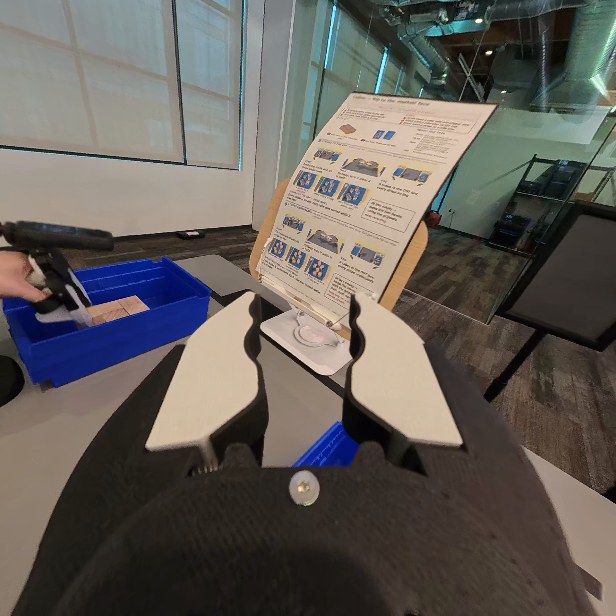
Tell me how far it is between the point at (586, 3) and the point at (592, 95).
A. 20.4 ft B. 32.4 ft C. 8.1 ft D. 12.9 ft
C.
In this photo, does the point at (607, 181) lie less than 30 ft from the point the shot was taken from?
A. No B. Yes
B.
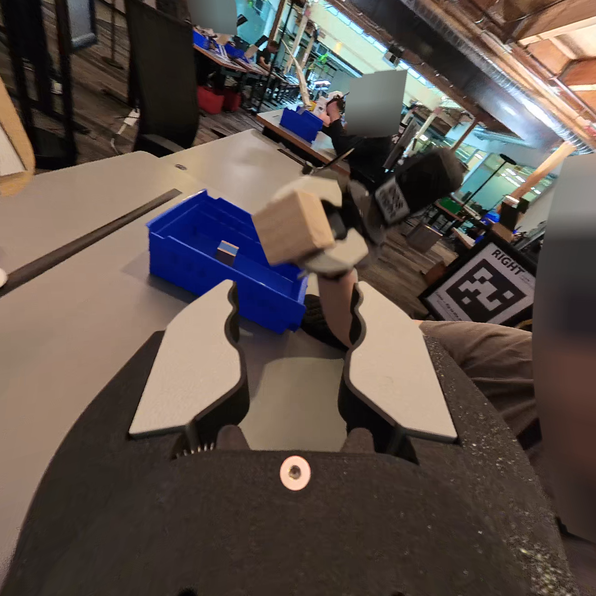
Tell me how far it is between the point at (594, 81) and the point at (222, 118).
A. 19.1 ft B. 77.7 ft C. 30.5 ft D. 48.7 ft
A.
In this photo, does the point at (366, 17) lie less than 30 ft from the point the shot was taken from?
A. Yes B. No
A.
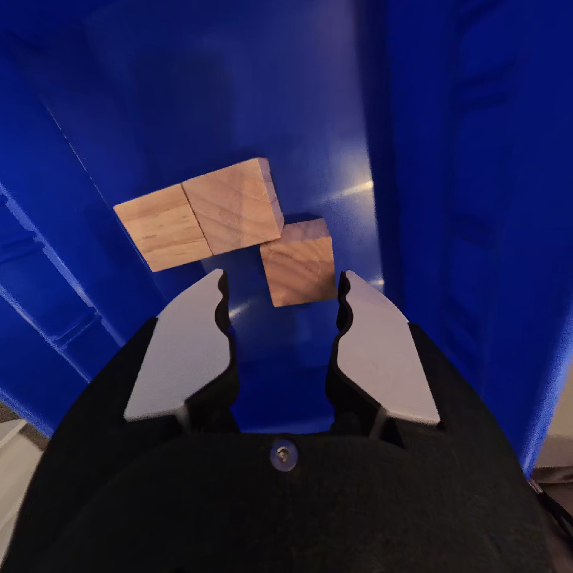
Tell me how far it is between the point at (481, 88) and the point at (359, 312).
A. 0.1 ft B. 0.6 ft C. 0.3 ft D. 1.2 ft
C.
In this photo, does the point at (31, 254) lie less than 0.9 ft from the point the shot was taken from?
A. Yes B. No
A.
